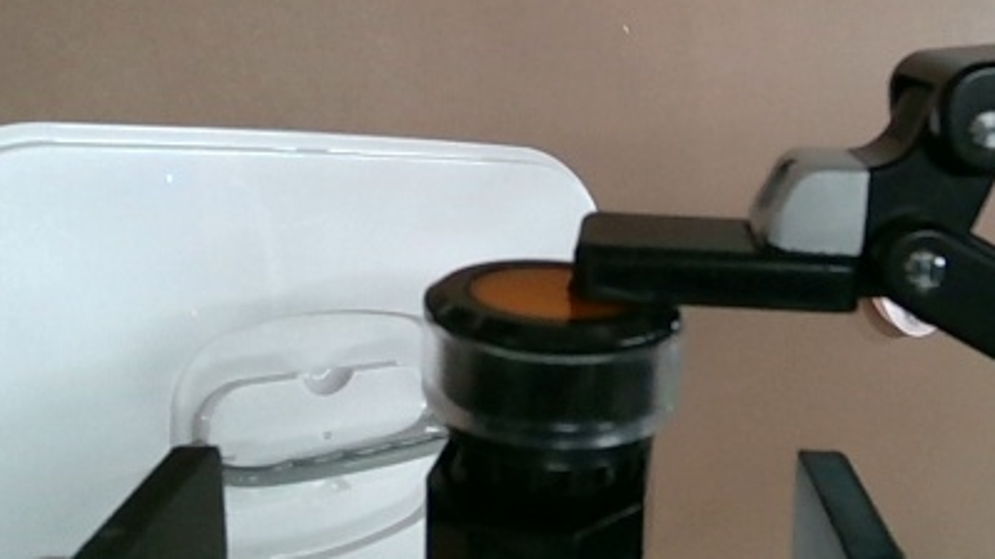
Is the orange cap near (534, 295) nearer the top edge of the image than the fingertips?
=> yes
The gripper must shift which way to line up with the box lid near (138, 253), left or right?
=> left
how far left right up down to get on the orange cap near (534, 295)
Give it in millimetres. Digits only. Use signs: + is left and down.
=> -5, -40
